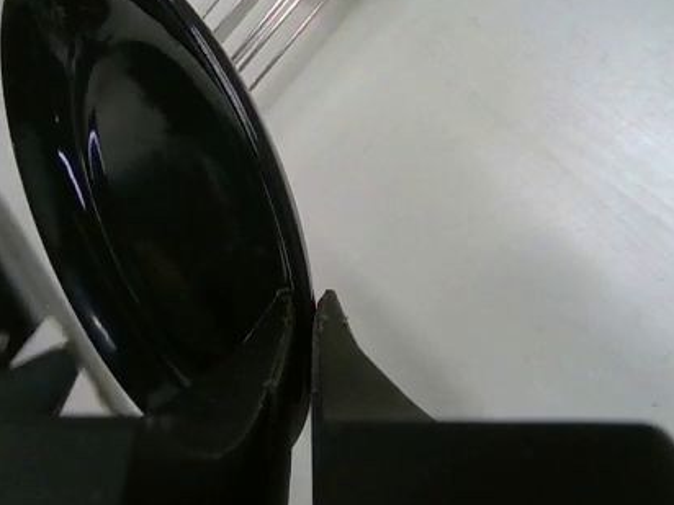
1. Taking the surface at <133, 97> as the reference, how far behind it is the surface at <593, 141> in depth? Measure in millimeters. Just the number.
225
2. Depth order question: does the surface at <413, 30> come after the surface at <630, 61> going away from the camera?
yes
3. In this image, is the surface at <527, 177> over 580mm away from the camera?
no
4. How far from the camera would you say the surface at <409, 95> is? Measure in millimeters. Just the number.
472
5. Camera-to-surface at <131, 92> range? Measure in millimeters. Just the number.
184
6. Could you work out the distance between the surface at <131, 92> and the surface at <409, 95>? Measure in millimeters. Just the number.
317
